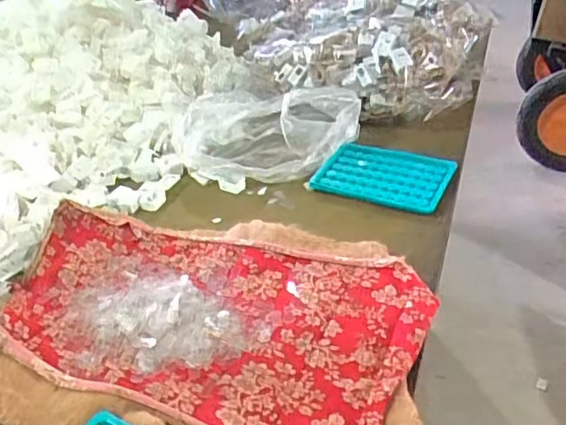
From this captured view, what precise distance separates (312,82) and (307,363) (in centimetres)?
38.3

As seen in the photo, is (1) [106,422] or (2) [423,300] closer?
(1) [106,422]

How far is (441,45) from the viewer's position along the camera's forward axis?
2.155 feet

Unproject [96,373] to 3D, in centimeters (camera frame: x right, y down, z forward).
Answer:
(-13.2, 11.4, 39.7)

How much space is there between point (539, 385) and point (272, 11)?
0.908 m

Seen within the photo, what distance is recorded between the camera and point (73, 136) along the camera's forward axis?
64.3 centimetres

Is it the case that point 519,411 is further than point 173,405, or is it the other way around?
point 519,411

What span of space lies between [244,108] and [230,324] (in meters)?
0.294

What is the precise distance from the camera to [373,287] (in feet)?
1.463

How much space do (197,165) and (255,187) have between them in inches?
2.66

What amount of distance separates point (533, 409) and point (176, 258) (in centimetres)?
93.4

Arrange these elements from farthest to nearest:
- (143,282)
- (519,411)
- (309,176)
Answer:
(519,411), (309,176), (143,282)

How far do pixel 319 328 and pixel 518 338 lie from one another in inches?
39.04

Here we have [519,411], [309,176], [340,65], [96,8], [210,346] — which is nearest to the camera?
[210,346]

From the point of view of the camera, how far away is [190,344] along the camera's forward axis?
16.27 inches

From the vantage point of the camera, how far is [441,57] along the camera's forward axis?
653 mm

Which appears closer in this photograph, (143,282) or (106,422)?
(106,422)

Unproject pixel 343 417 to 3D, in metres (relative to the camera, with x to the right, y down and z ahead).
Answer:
(0.039, 0.130, 0.356)

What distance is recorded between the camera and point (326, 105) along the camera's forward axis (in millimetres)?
644

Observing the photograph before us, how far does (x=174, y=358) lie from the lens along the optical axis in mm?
405

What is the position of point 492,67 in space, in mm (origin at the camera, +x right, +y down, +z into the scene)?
(691, -480, 1847)

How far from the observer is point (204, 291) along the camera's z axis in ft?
1.500

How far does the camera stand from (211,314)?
434 millimetres
